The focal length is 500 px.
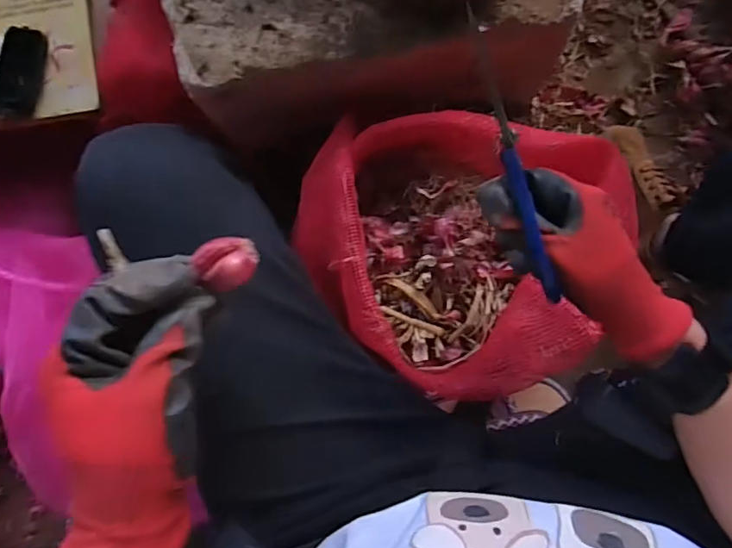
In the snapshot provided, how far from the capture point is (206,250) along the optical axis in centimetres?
27.3

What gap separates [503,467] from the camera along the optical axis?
1.298ft

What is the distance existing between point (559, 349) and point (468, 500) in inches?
7.56

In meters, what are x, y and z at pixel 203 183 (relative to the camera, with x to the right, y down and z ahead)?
(-0.118, -0.066, 0.367)

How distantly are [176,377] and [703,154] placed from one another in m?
0.95

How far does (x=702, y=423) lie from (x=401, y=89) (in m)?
0.42

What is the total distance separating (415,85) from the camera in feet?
1.78

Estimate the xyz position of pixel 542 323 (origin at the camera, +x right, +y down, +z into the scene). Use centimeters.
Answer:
(16.7, 4.6, 47.1)

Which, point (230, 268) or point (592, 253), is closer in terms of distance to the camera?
point (230, 268)

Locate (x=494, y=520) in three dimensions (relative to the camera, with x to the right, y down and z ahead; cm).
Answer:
(7.5, 14.2, 29.7)

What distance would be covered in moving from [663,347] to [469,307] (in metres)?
0.23

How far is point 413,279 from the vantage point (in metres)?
0.53

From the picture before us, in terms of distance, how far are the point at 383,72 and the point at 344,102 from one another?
0.06 m

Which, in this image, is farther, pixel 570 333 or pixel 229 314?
pixel 570 333

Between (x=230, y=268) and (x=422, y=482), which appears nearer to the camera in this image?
(x=230, y=268)

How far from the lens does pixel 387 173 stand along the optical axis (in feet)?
1.95

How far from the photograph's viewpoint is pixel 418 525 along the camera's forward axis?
0.982 feet

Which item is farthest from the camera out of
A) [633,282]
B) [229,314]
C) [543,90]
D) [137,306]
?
[543,90]

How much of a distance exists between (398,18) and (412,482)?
1.455 feet

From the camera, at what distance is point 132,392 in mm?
245

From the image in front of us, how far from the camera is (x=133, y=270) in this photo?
271 millimetres

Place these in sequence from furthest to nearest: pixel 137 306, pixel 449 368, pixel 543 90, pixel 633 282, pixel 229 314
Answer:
pixel 543 90 > pixel 449 368 > pixel 229 314 > pixel 633 282 > pixel 137 306

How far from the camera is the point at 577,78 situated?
0.85 metres
